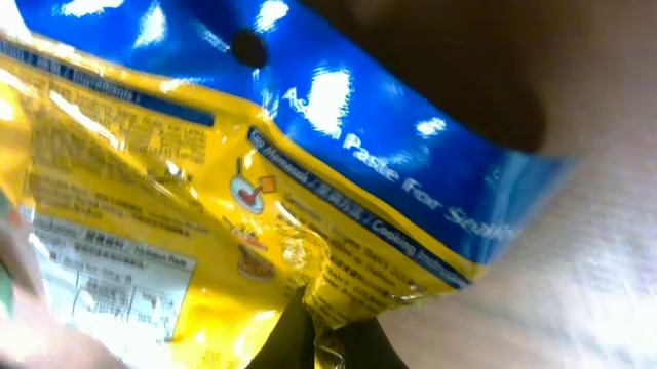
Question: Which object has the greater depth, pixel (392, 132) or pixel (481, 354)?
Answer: Pixel (481, 354).

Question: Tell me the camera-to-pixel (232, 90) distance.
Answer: Approx. 74 millimetres.

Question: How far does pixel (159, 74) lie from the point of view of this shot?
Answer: Approx. 78 millimetres.

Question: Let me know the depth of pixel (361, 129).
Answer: Approx. 65 millimetres.

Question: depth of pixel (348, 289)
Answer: Approx. 75 millimetres.

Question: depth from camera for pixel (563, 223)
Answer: Approx. 65 millimetres.

